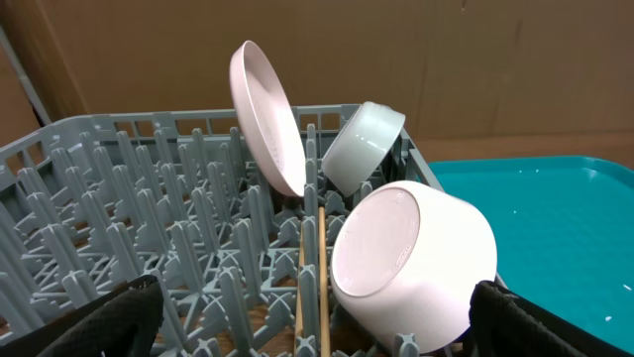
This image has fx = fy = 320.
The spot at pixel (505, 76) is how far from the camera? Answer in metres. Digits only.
0.559
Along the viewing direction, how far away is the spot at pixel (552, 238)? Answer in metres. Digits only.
0.344
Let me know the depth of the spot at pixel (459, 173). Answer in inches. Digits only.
18.8
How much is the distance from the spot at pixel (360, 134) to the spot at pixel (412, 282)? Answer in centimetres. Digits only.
18.5
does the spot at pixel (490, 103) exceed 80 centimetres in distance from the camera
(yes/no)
No
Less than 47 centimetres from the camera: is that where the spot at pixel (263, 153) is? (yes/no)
Yes
